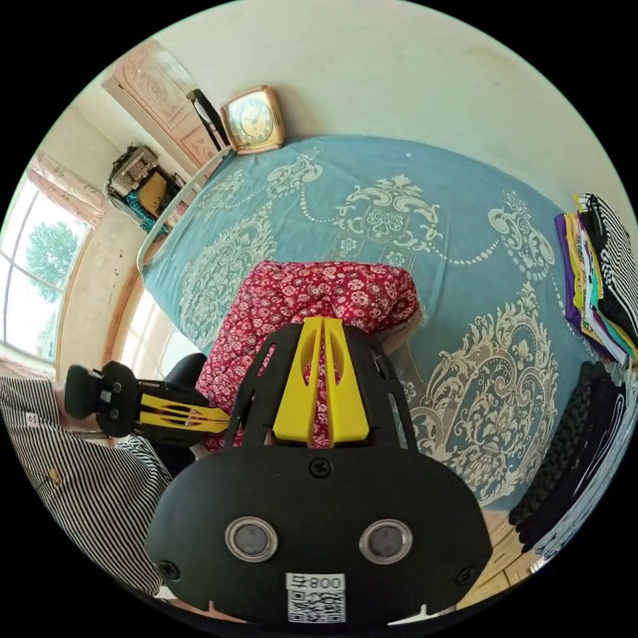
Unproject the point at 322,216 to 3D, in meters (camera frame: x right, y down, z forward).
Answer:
(0.007, -0.262, 0.406)

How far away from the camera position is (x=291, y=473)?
4.3 cm

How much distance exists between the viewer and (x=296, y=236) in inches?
16.28

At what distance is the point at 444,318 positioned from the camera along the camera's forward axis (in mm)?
274

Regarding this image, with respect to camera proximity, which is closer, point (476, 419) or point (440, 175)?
point (476, 419)

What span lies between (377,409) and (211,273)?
55.5 centimetres

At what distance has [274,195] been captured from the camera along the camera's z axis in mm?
486

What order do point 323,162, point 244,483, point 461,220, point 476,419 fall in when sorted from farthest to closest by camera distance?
point 323,162 > point 461,220 > point 476,419 > point 244,483

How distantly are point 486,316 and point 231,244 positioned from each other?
2.082 ft

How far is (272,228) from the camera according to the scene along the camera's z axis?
44.5cm

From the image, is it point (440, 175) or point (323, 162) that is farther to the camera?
point (323, 162)

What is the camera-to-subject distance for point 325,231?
392 mm

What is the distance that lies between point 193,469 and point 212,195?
950 mm

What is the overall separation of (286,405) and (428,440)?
28.7 cm

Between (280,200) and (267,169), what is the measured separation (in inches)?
10.16

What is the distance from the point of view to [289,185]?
0.479 metres

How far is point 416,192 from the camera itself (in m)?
0.348

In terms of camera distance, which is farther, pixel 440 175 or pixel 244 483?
pixel 440 175

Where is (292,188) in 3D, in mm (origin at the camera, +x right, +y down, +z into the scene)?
(-83, -413, 471)

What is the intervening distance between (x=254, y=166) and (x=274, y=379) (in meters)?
0.889

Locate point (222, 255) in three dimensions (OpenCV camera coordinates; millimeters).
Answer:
(-280, -203, 477)

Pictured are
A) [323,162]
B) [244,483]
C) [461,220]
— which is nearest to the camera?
[244,483]

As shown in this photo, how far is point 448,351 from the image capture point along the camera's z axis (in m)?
0.260
